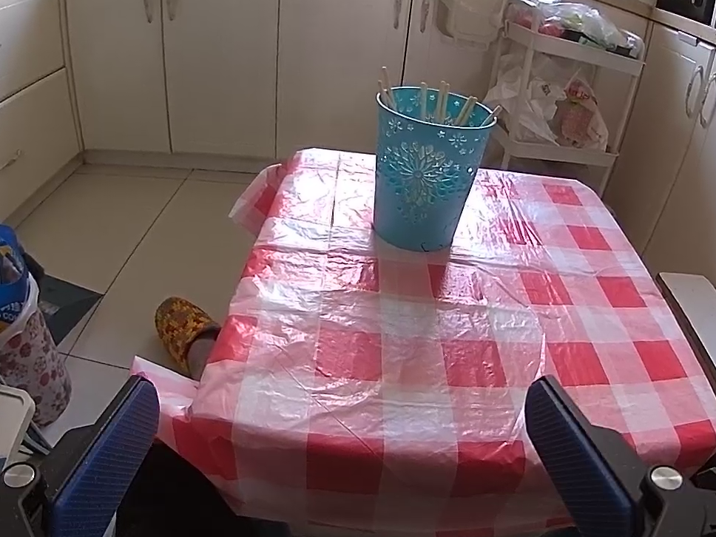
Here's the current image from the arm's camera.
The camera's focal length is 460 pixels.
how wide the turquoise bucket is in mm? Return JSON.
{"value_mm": 109}
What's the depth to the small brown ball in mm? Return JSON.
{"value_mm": null}
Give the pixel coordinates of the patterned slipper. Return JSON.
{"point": [184, 328]}
